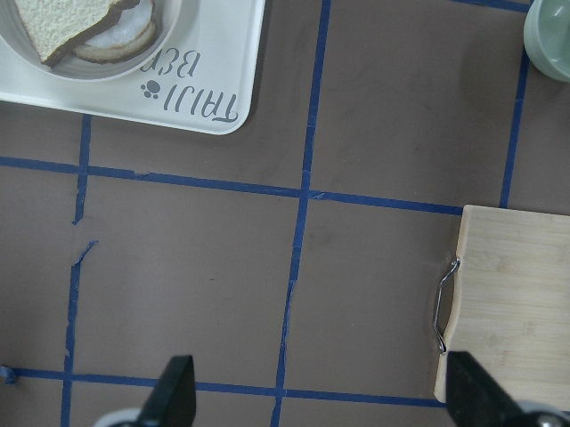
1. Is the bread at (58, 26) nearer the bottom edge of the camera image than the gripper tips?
No.
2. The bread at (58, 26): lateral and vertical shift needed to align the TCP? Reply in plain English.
To line the gripper up with the bread at (58, 26), it should move 238 mm left and 214 mm up.
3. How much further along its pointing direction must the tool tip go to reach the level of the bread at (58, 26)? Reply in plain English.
The forward offset of the bread at (58, 26) from the gripper's fingertips along the approach axis is 270 mm.
